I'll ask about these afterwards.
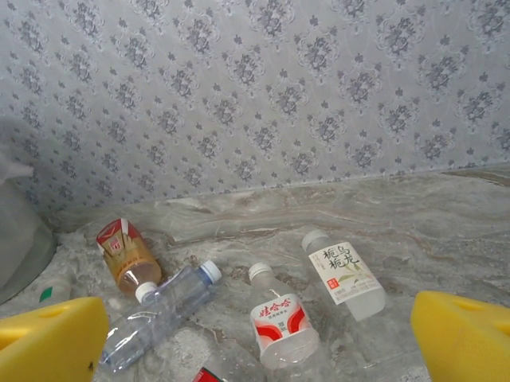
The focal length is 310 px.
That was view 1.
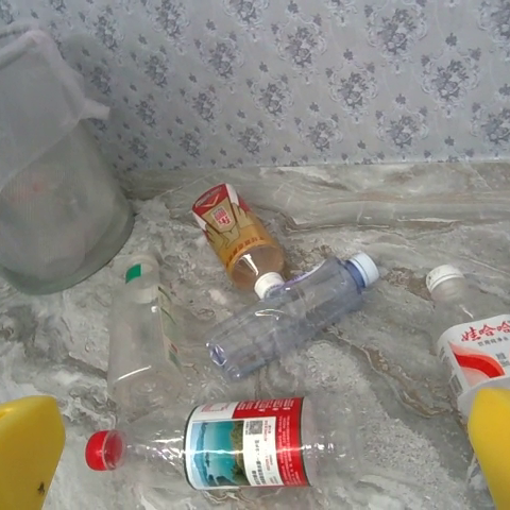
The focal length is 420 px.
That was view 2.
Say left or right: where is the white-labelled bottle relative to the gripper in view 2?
right
